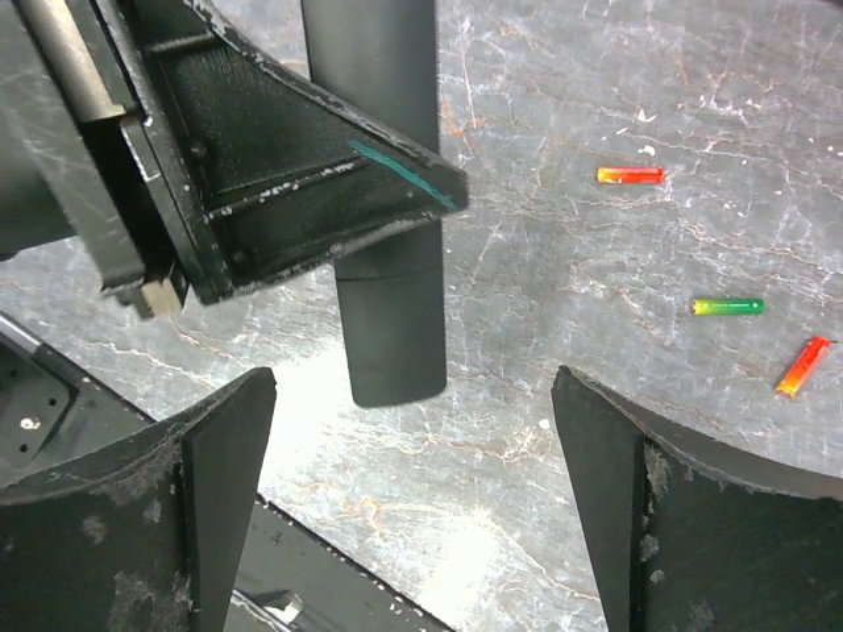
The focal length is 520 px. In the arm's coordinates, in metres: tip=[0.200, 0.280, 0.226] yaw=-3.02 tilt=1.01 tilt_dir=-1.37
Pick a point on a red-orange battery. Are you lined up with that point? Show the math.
Red-orange battery: pixel (818, 348)
Spot straight below the gripper: (428, 380)
Error right in the picture: about 0.236 m
Error up in the picture: about 0.018 m
Picture right, in the arm's axes = (cos(yaw), sin(yaw)) = (cos(-3.02), sin(-3.02)) = (-0.993, -0.121)
Picture up, in the arm's axes = (-sin(yaw), cos(yaw)) = (0.121, -0.993)
Move = error right * picture right + error up * picture up = 0.236 * (-0.993, -0.121) + 0.018 * (0.121, -0.993) = (-0.232, -0.046) m
Target = tip + move = (0.200, 0.280) + (-0.232, -0.046) = (-0.032, 0.234) m
Length of the move = sqrt((-0.232)^2 + (-0.046)^2) = 0.237 m
Lined up (within 0.02 m)? 0.237 >= 0.02, so no
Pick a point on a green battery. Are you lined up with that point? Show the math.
Green battery: pixel (701, 306)
Spot straight below the gripper: (428, 380)
Error right in the picture: about 0.164 m
Error up in the picture: about 0.046 m
Picture right, in the arm's axes = (cos(yaw), sin(yaw)) = (cos(-3.02), sin(-3.02)) = (-0.993, -0.121)
Picture up, in the arm's axes = (-sin(yaw), cos(yaw)) = (0.121, -0.993)
Move = error right * picture right + error up * picture up = 0.164 * (-0.993, -0.121) + 0.046 * (0.121, -0.993) = (-0.157, -0.066) m
Target = tip + move = (0.200, 0.280) + (-0.157, -0.066) = (0.043, 0.214) m
Length of the move = sqrt((-0.157)^2 + (-0.066)^2) = 0.170 m
Lined up (within 0.02 m)? 0.170 >= 0.02, so no
